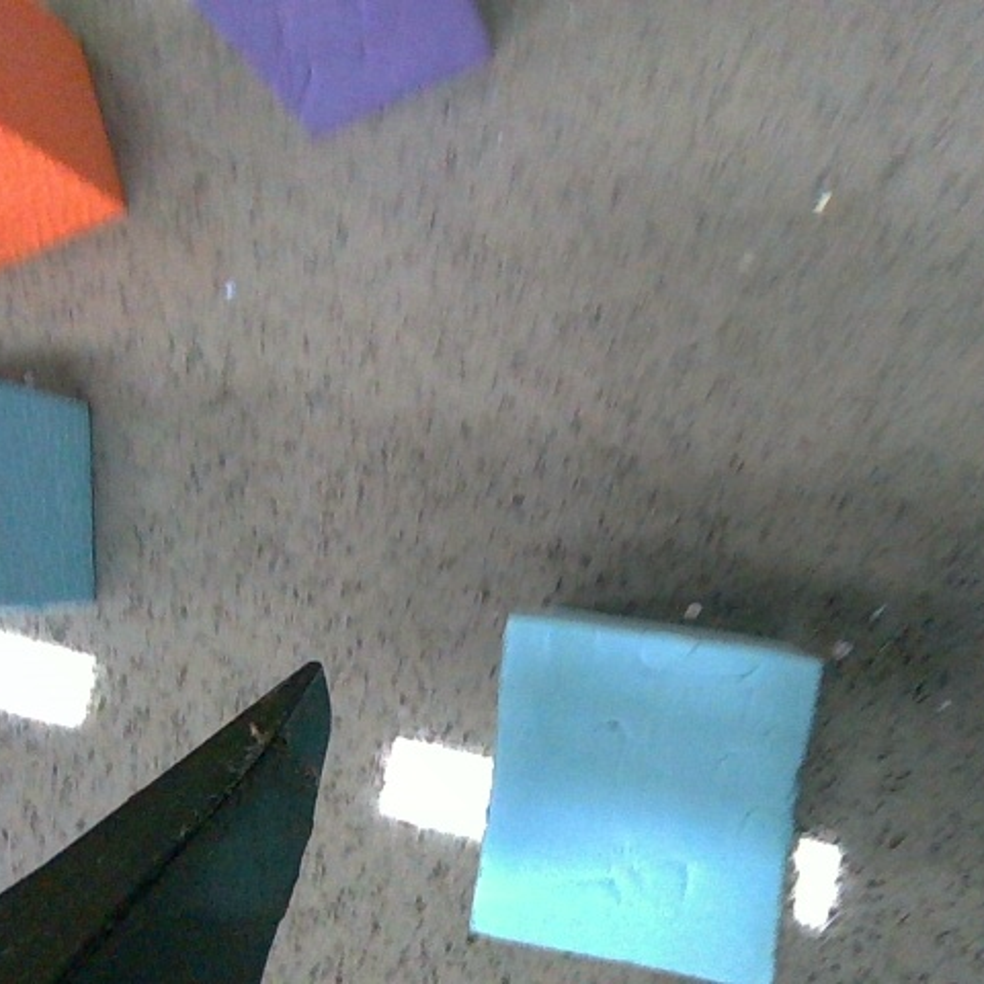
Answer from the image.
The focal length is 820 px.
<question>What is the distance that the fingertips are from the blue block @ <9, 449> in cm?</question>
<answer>18.9 centimeters</answer>
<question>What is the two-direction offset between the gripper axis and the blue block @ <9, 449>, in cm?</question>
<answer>left 15.3 centimeters / down 2.1 centimeters</answer>
